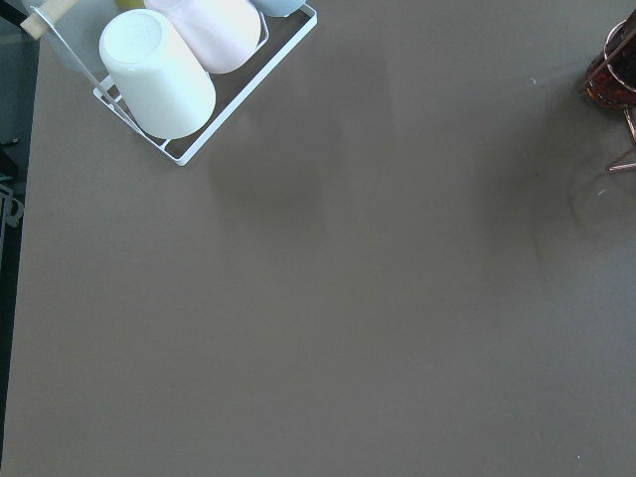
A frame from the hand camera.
(1) What is the distance between the camera and the point at x=121, y=410?
Solution: 428 millimeters
(2) How far is the point at x=121, y=410 located from the point at x=415, y=138?
Solution: 391 millimeters
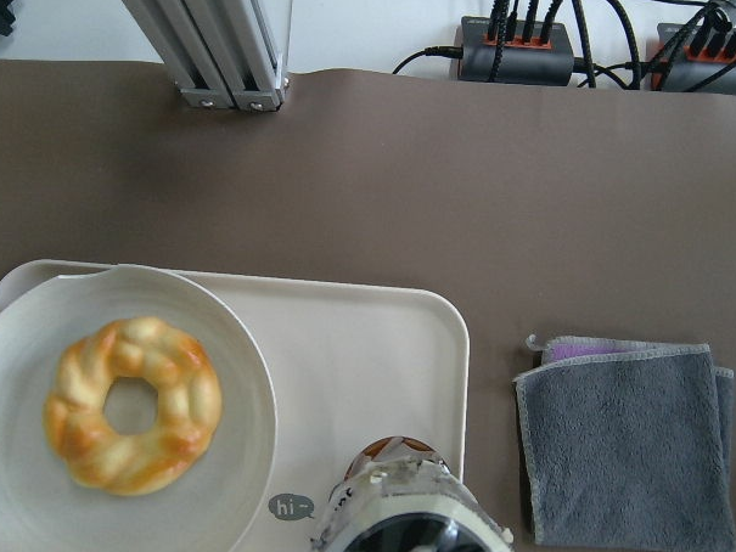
(3) What is the distance between the camera and the point at x=63, y=319?
Solution: 357 millimeters
(4) How far is the point at x=51, y=179 located from the point at x=63, y=319?
Solution: 100 millimeters
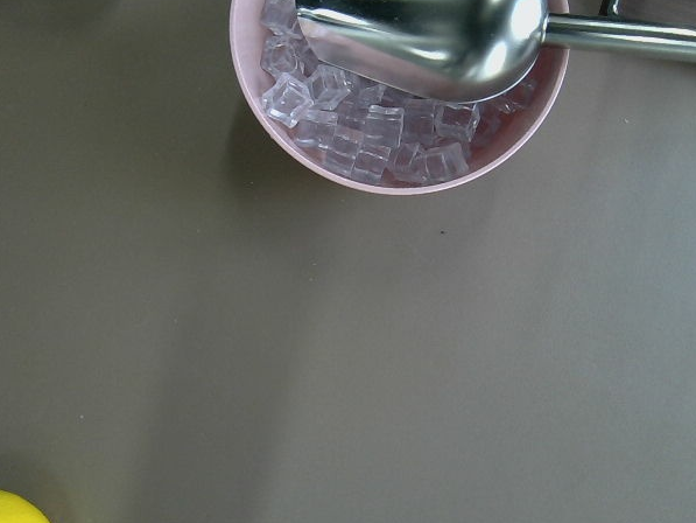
(5) What is the distance between the camera and the point at x=16, y=399?
Solution: 388 millimeters
(6) How far is the point at x=106, y=126 located from the point at x=16, y=399?
Solution: 209 millimeters
